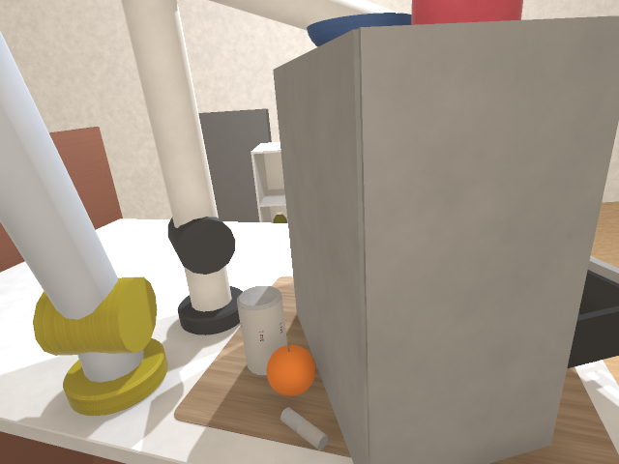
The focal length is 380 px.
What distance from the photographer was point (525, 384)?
38.3 cm

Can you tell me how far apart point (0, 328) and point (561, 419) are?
3.178ft

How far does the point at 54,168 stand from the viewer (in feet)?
1.338

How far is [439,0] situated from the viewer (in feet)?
0.960

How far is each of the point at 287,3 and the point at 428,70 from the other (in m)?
0.449

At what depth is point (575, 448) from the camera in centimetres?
42.2

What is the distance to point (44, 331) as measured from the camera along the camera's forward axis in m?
0.490

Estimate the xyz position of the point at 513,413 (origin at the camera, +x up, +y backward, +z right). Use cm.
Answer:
(-19.0, -39.3, 21.3)

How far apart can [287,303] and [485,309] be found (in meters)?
0.472

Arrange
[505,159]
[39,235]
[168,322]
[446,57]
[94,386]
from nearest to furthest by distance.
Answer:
[446,57]
[505,159]
[39,235]
[94,386]
[168,322]

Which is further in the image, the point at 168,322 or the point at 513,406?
the point at 168,322

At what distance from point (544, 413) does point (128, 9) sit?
72.1 centimetres

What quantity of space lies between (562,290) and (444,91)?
0.746ft

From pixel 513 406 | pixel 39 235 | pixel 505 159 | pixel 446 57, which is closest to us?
pixel 446 57

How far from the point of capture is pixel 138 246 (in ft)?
3.672

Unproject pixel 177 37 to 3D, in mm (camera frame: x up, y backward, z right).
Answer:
(283, -546, -192)

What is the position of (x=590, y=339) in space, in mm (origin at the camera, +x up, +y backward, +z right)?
(-116, -404, 302)

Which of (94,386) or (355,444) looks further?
(94,386)

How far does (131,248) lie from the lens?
1109mm

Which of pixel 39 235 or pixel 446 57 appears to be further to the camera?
pixel 39 235

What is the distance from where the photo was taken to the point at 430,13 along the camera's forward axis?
301 mm

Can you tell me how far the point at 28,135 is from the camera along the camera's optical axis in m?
0.378

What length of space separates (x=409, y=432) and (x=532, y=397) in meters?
0.139
